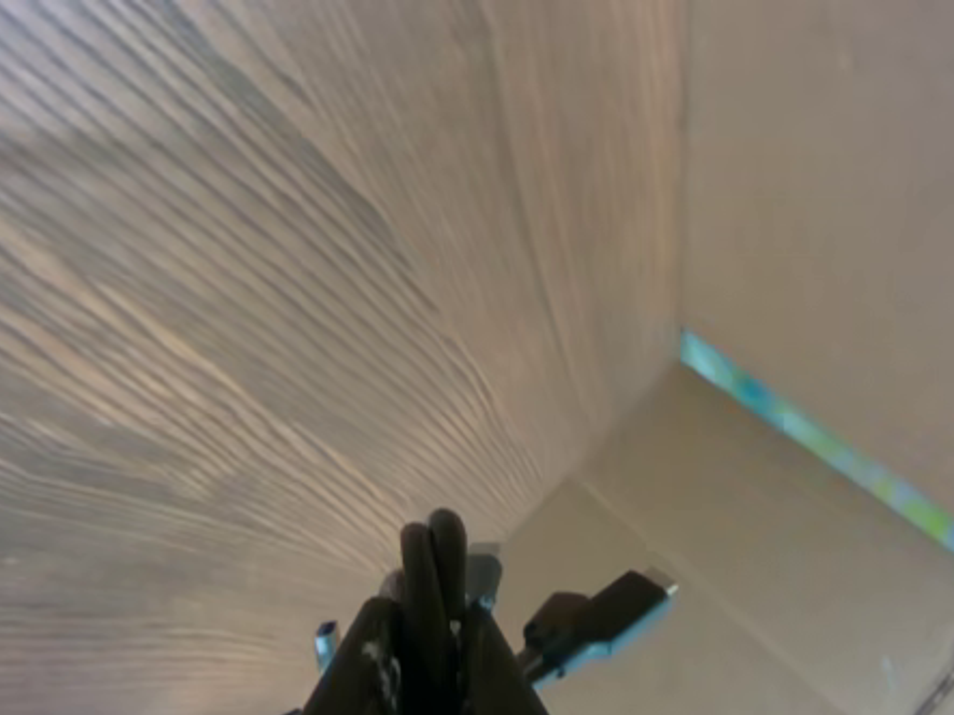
Operator: What's the actual width across the plain tan board at (x=858, y=599) (centimetres)? Roughly is fine. Leave out the unit.
Robot: 20
Operator: What's the camera depth reading for the plain tan board at (x=858, y=599) (centimetres)? Roughly is fine. Leave out the unit.
Robot: 77
